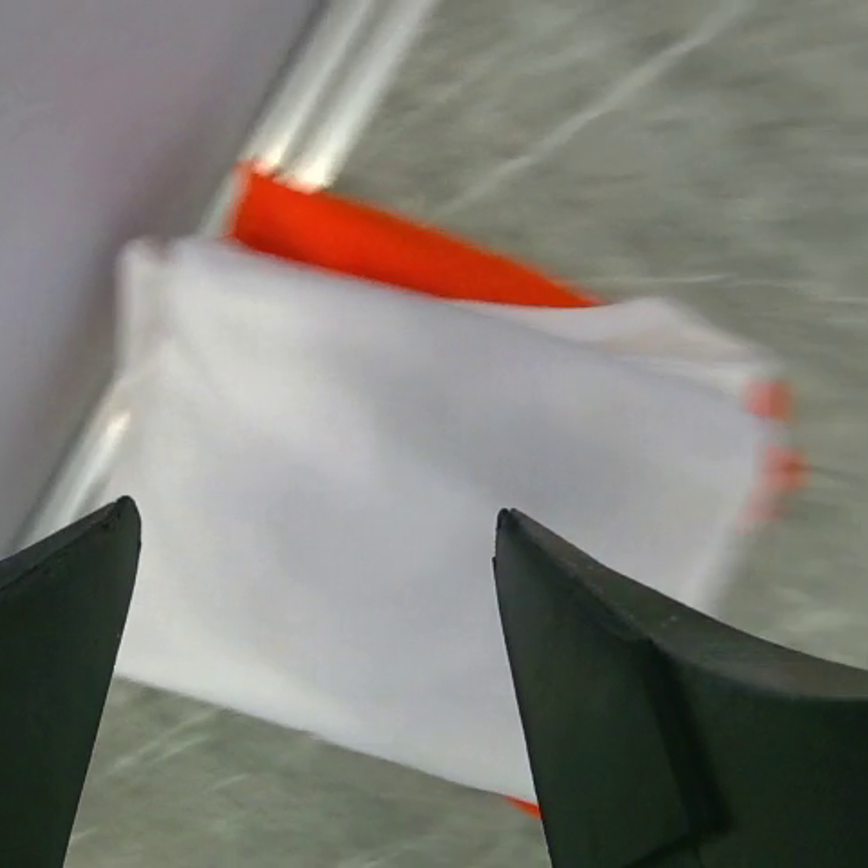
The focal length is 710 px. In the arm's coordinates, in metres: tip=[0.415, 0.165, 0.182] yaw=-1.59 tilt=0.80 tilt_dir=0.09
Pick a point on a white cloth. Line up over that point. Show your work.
White cloth: at (335, 433)
Spot straight below the gripper: (362, 459)
Offset right in the picture ≈ -0.010 m
Offset up in the picture ≈ 0.010 m
Picture right, in the arm's axes = (cos(yaw), sin(yaw)) = (cos(-1.59), sin(-1.59)) = (-0.019, -1.000)
Picture up, in the arm's axes = (-sin(yaw), cos(yaw)) = (1.000, -0.019)
Move = offset right · picture right + offset up · picture up = -0.010 · (-0.019, -1.000) + 0.010 · (1.000, -0.019) = (0.010, 0.010) m
New position = tip + move = (0.415, 0.165) + (0.010, 0.010) = (0.425, 0.175) m
Length of the move = √(0.010² + 0.010²) = 0.014 m
Lined up before moving (within 0.02 m)? 0.014 < 0.02, so yes
